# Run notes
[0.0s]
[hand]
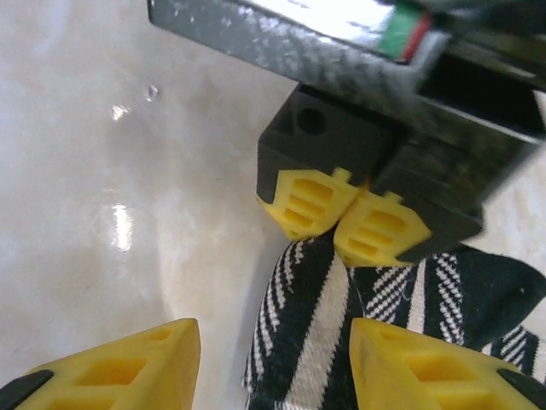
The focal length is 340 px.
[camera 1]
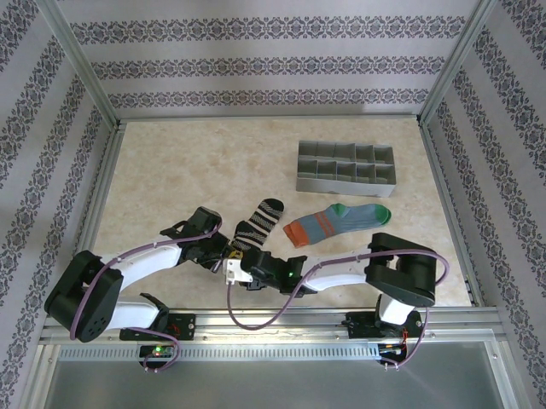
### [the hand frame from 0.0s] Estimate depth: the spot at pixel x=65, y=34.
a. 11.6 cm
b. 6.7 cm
a.

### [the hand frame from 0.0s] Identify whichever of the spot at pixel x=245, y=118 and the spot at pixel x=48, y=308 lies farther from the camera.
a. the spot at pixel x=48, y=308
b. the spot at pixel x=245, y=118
b.

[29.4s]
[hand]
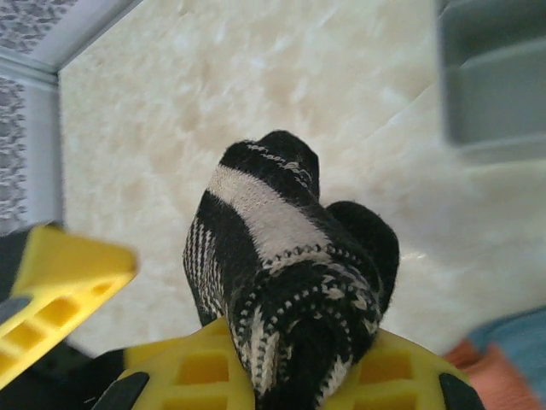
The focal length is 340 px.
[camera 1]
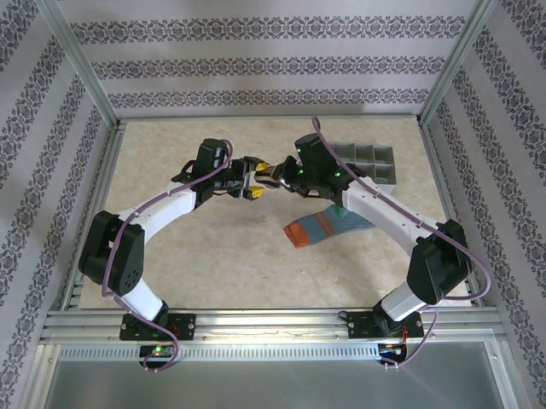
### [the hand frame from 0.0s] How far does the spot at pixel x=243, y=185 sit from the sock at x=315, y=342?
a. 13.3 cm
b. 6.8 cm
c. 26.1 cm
b.

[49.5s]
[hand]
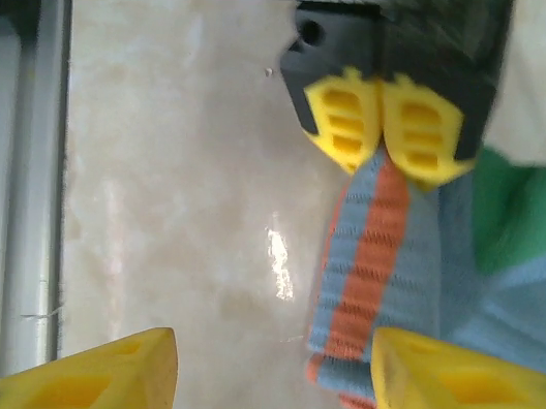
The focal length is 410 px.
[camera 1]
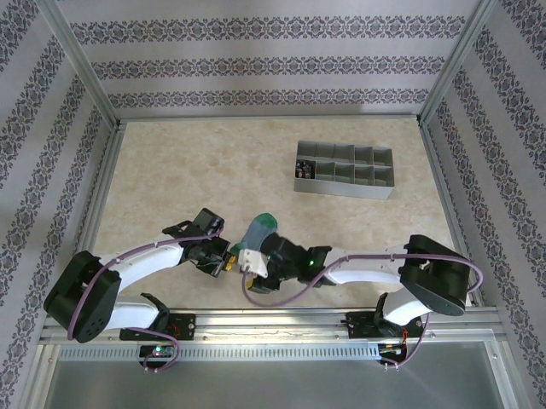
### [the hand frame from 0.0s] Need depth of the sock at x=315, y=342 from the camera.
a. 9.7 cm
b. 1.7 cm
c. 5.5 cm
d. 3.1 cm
a.

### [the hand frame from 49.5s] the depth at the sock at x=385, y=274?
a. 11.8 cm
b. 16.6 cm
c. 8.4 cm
a.

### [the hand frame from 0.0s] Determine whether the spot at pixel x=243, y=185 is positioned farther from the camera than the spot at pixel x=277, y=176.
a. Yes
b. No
a.

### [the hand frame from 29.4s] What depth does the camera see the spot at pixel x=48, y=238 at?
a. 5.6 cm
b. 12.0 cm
b.

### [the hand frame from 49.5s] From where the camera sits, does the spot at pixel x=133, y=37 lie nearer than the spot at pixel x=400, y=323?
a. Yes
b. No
b.

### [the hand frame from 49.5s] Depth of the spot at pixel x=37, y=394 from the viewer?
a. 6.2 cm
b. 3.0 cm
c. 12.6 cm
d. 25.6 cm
a.

